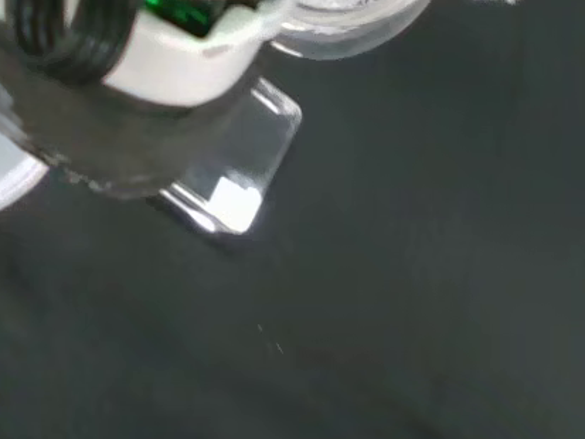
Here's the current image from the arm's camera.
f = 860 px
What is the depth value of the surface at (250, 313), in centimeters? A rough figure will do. 41 centimeters
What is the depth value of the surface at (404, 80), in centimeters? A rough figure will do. 55 centimeters
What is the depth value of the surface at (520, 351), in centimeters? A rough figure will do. 51 centimeters
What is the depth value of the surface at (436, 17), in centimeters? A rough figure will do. 60 centimeters
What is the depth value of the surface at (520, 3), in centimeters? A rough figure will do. 67 centimeters
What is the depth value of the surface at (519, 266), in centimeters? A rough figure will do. 54 centimeters
